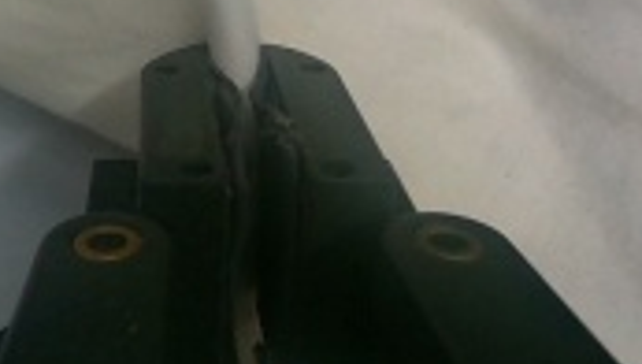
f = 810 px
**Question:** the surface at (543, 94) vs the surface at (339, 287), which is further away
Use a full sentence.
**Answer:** Depth comparison of the surface at (543, 94) and the surface at (339, 287): the farther is the surface at (543, 94).

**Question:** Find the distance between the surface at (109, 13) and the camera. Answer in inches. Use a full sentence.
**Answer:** In camera coordinates, the surface at (109, 13) has a depth of 3.7 inches.

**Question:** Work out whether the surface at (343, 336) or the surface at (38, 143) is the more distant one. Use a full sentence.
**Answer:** Ranking the surface at (343, 336) and the surface at (38, 143) by depth, the farther comes out as the surface at (38, 143).

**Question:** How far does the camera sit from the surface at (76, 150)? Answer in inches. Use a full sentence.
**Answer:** Along the camera's viewing axis, the surface at (76, 150) is 4.0 inches out.

